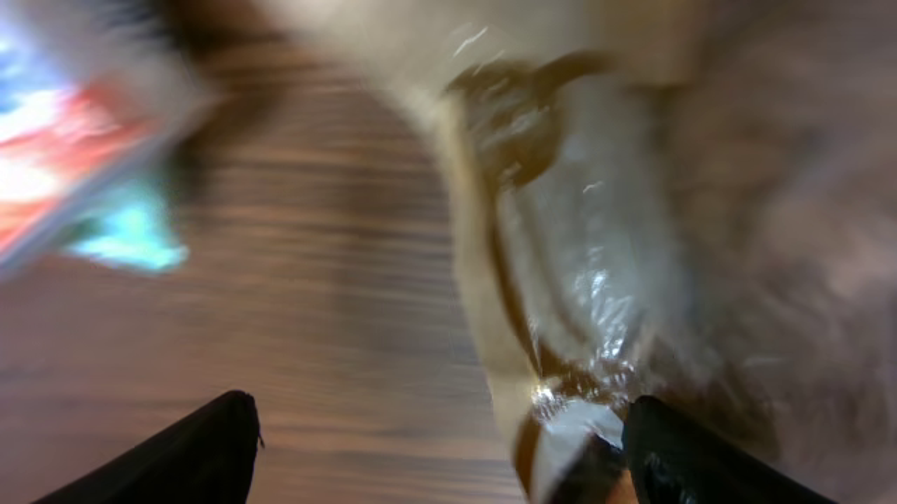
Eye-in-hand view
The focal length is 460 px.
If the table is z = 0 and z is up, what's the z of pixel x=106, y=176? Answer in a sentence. Pixel x=106, y=176 is 0.021 m above the table.
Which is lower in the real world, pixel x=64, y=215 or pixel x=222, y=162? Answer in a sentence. The one that's lower is pixel x=222, y=162.
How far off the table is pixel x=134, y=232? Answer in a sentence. Pixel x=134, y=232 is 0.020 m above the table.
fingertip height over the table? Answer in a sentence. The tool tip's height over the table is 0.030 m.
